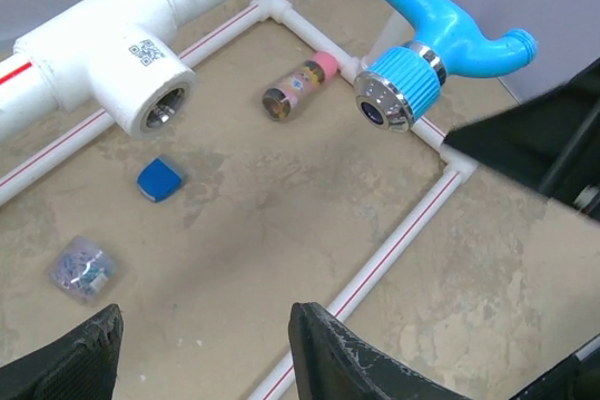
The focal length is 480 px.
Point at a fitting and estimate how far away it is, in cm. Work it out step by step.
Position in the image: (399, 84)
Endpoints: (381, 127), (453, 4)
Size in pixels = √((453 − 381)² + (127 − 4)²) = 143 px
True size ≈ 7.1 cm
Distance = focal length × true size ÷ size in pixels = 480 × 7.1 ÷ 143 = 23.8 cm
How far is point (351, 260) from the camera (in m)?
0.606
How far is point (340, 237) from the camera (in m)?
0.615
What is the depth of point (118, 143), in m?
0.617
